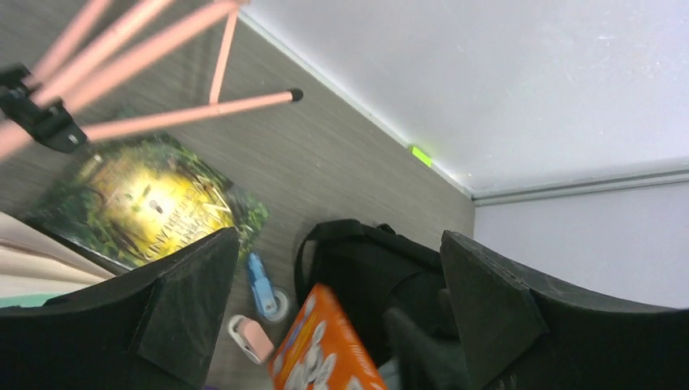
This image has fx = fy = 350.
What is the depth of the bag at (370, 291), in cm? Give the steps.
Physical span ≈ 19.2 cm
Edge pixels: (354, 219), (387, 360)
Span in pixels = √((387 - 354)² + (360 - 219)²) = 145 px
Depth = focal length × physical span / span in pixels = 350 × 19.2 / 145 = 46.3 cm
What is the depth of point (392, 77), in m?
0.613
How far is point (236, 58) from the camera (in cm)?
50.3
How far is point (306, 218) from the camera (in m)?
0.554
